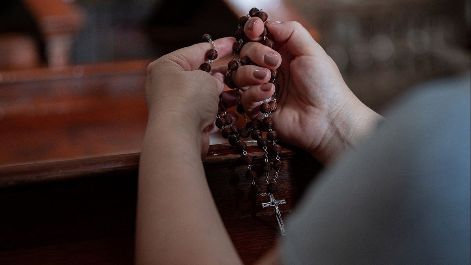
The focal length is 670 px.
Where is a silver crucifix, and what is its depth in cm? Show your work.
Pixel: (276, 211)
Edge pixels: (270, 193), (285, 234)
Apparent size = √((285 - 270)² + (234 - 193)²) = 44 px
Real size ≈ 4.0 cm
Distance from the camera = focal length × real size / apparent size = 670 × 4.0 / 44 = 60.9 cm
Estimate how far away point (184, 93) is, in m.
0.562
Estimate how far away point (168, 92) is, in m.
0.563
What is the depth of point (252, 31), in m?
0.649
